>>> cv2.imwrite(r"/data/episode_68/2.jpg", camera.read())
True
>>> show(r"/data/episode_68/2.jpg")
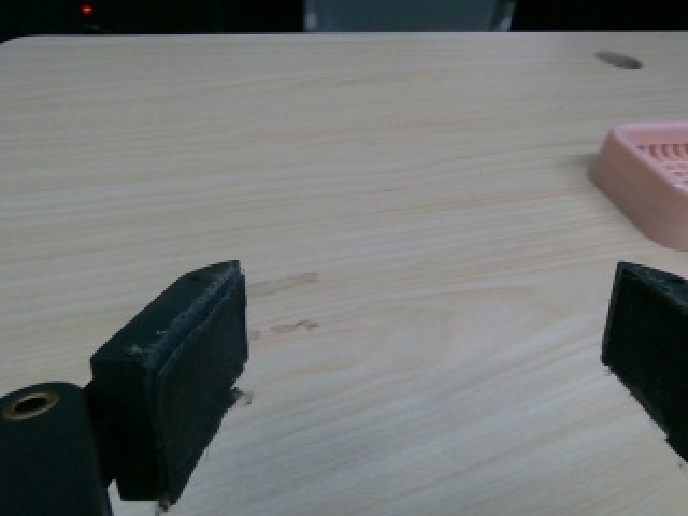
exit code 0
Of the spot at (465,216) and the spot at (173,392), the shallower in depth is the spot at (173,392).
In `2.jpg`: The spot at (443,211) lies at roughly 25.9 centimeters from the camera.
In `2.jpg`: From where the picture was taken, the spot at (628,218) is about 26.2 centimeters away.
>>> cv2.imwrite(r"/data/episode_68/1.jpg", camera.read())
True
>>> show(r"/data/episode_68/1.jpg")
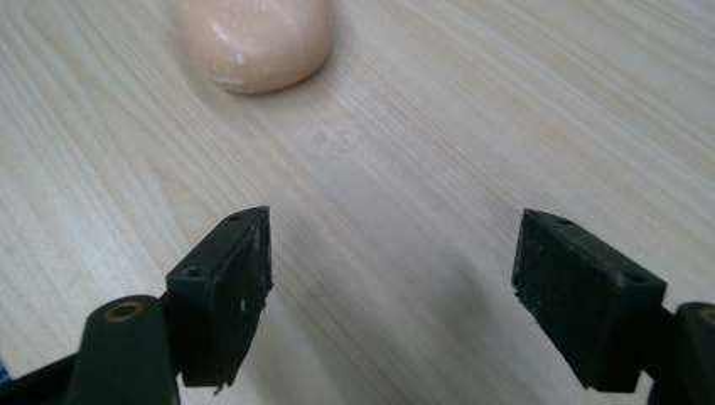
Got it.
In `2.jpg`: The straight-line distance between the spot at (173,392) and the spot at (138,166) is 23.7 centimeters.
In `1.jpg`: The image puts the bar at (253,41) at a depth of 12.2 centimeters.
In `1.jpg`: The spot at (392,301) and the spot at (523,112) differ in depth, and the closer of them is the spot at (392,301).
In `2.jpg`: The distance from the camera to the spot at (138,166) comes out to 27.5 centimeters.
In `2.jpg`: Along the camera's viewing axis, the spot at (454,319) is 20.3 centimeters out.
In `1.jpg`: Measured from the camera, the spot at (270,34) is 12.3 centimeters away.
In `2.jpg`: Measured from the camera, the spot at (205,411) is 7.8 centimeters away.
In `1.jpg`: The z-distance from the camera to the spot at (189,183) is 13.1 centimeters.
